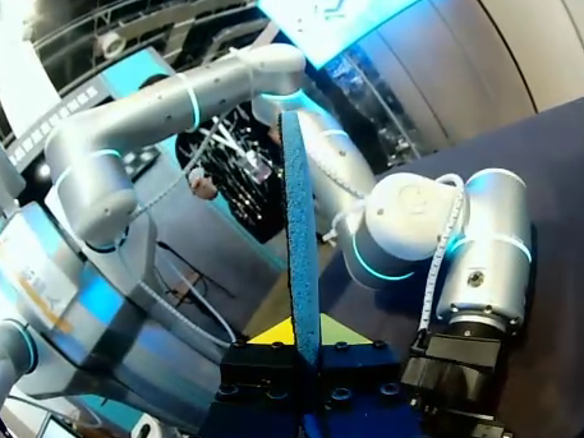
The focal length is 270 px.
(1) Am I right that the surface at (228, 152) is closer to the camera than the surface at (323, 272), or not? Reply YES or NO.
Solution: NO
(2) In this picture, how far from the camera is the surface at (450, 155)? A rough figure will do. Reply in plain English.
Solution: As far as I can tell, the surface at (450, 155) is 57 centimeters from the camera.
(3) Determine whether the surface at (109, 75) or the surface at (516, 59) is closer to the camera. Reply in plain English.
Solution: From the camera's viewpoint, the closer of the surface at (109, 75) and the surface at (516, 59) is the surface at (516, 59).
